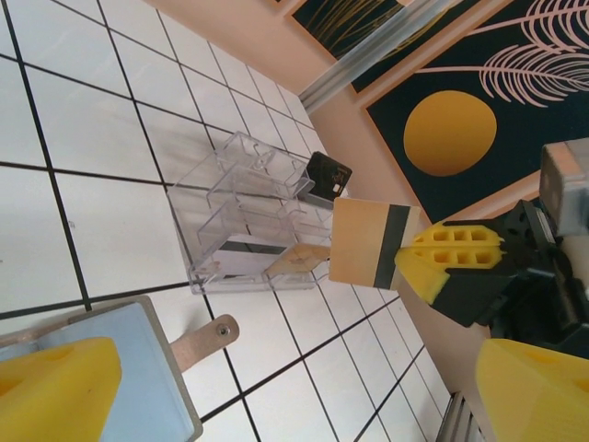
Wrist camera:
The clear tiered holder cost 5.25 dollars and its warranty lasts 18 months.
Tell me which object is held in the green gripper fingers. A tan card; the fingers are yellow.
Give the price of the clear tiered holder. 5.25 dollars
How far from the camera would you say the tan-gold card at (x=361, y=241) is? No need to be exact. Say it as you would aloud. Ten inches
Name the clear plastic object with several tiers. A card holder
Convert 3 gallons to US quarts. 12 quarts
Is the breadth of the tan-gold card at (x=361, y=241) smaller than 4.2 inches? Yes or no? Yes
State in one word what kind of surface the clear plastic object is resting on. Tile
